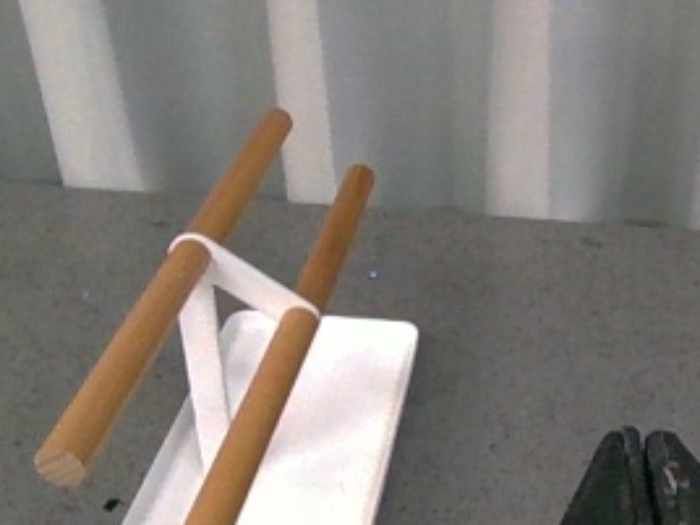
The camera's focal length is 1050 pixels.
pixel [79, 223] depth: 28 in.
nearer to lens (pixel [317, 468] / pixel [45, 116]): Pixel [317, 468].
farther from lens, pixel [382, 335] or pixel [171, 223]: Pixel [171, 223].
